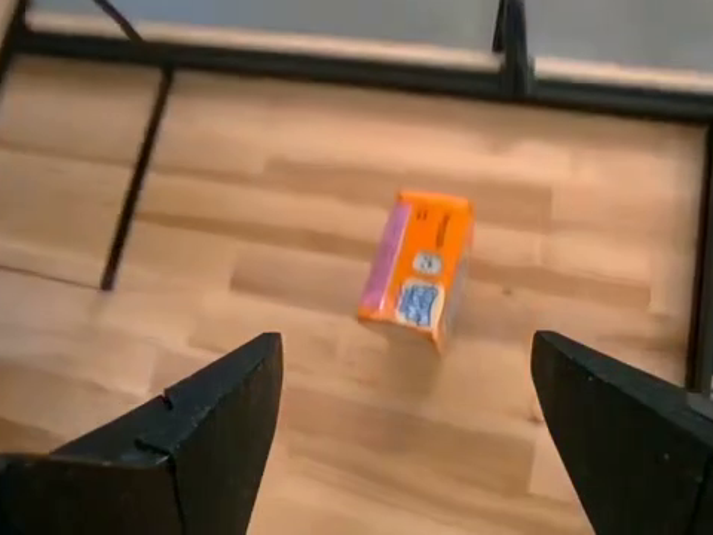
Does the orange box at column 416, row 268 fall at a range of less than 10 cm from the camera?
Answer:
Nope.
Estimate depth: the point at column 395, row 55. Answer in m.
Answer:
0.389 m.
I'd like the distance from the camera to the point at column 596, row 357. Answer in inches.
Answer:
3.5 in.
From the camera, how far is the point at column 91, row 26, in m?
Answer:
0.443 m.
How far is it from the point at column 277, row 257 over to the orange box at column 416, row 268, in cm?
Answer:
17.4 cm.
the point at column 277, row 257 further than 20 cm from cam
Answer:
Yep.
